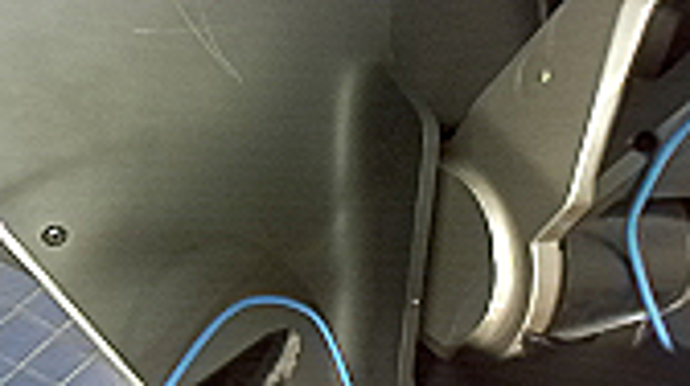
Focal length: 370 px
What's the z-distance of the point at (x=556, y=211) from the camera? Measure in cm. Number only.
15.4

How much distance separates the camera from the point at (x=277, y=30)? Measure in cm. Number only.
20.1

how far is the point at (x=277, y=190) from the point at (x=581, y=219) in real life
Measure in cm. Number only.
14.8

Let me know the depth of the point at (x=371, y=211). Measure in cm. Number only.
21.7

between the point at (x=581, y=219) and the point at (x=256, y=203) which is further from camera
point at (x=256, y=203)

How long would a straight line from the point at (x=277, y=30) to the point at (x=371, y=211) be? Measure in cm. Number only.
11.4

